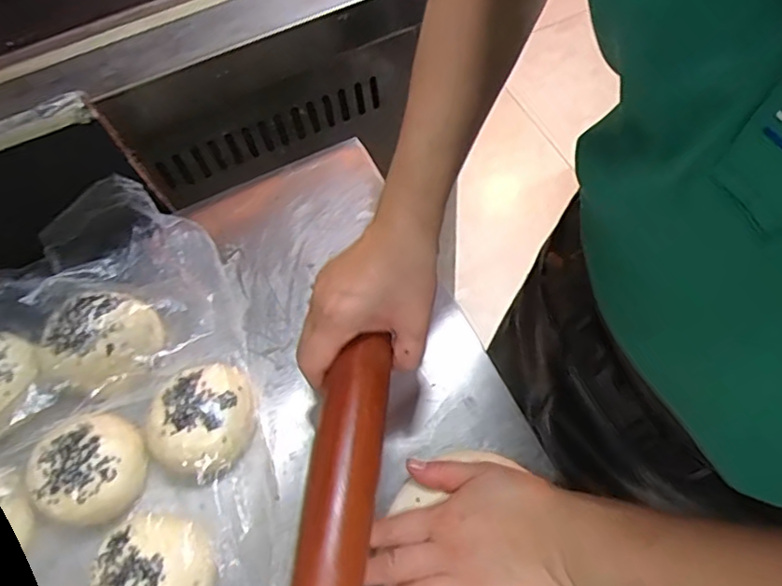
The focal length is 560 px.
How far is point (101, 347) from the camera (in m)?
0.44
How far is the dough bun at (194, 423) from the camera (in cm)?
43.3
